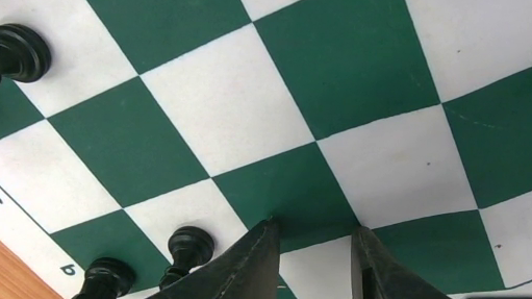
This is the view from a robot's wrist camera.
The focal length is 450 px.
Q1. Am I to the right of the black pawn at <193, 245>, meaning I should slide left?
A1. yes

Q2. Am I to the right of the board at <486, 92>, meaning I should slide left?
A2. no

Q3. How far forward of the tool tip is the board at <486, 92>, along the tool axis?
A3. ~1.0 cm

